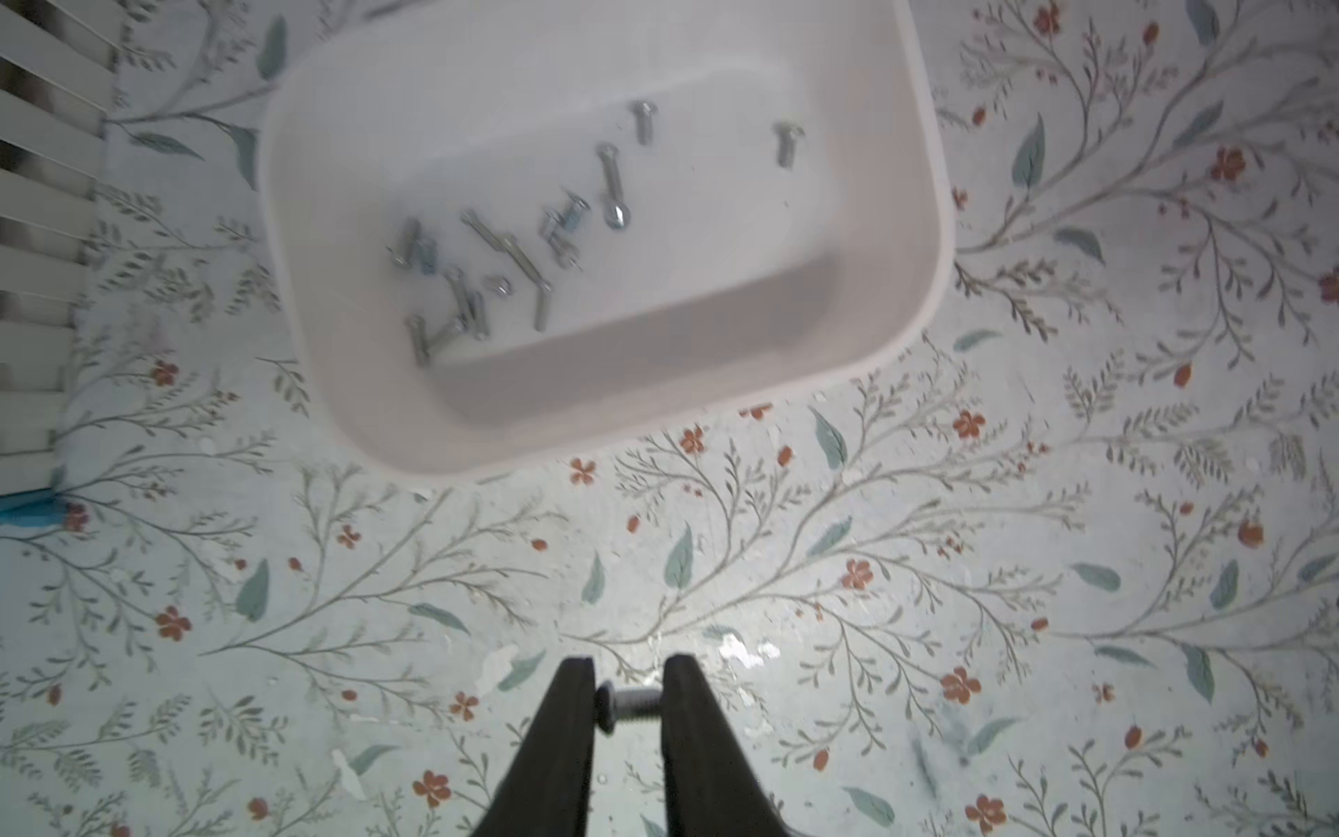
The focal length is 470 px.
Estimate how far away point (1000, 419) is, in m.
0.227
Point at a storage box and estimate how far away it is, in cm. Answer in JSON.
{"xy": [653, 354], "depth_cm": 23.1}
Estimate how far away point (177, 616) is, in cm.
25.0
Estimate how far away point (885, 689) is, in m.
0.235
